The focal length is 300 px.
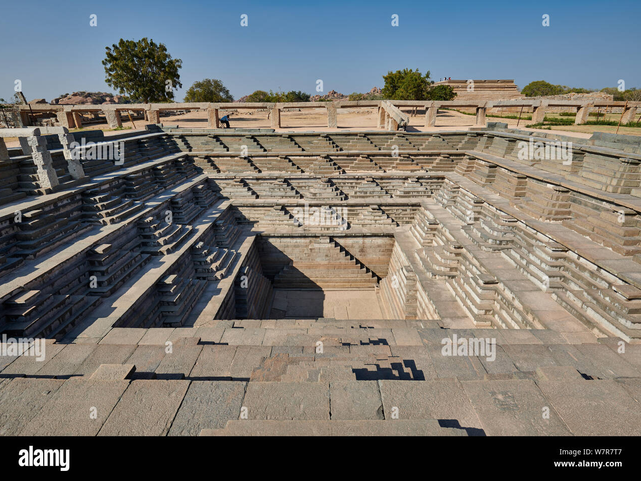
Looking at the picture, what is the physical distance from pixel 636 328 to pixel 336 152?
1166cm

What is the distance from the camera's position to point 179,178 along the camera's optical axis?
13.0m

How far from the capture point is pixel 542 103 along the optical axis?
1657 centimetres

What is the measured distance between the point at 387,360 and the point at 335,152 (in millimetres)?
11622

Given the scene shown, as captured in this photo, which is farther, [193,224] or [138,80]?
[138,80]

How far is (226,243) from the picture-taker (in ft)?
35.1

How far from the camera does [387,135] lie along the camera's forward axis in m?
14.6

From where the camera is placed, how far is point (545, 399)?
3147 millimetres

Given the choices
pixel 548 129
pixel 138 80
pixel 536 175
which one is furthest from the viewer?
pixel 138 80

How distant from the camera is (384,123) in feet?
58.7

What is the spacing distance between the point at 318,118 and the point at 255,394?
21.1m

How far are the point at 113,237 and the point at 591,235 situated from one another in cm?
1152

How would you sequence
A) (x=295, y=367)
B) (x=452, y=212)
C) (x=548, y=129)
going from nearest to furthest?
1. (x=295, y=367)
2. (x=452, y=212)
3. (x=548, y=129)

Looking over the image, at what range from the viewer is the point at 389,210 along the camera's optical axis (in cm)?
1288

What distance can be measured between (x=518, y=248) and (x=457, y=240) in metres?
1.56

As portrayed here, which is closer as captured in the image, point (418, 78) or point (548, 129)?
point (548, 129)

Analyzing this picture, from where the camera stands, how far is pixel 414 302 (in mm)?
9268

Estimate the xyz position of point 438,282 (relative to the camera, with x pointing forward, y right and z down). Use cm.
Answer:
(894, 345, 122)

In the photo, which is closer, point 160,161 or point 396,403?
point 396,403

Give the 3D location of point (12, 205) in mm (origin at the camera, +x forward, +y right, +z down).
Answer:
(7224, -7317, -843)

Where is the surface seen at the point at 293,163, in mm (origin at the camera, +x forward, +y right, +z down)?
(14475, -1266, -3671)

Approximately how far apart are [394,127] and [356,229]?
673cm

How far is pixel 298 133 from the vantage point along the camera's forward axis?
14553mm
